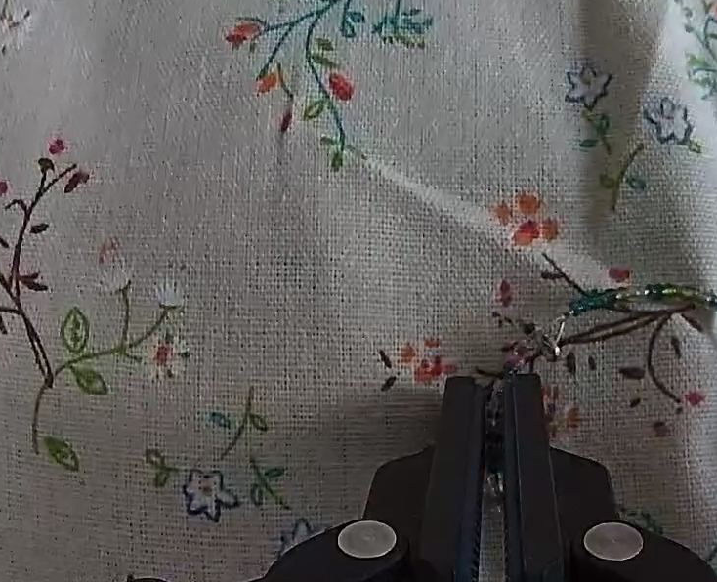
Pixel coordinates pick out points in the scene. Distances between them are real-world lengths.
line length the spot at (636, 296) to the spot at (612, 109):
3.6 centimeters
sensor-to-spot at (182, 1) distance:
13.8 centimeters
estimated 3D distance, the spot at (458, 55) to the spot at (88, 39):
7.9 centimeters
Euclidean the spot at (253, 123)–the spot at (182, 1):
3.4 centimeters
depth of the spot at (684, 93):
12.7 centimeters
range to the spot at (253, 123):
13.3 centimeters
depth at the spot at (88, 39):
13.9 centimeters
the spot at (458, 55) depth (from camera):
13.1 centimeters
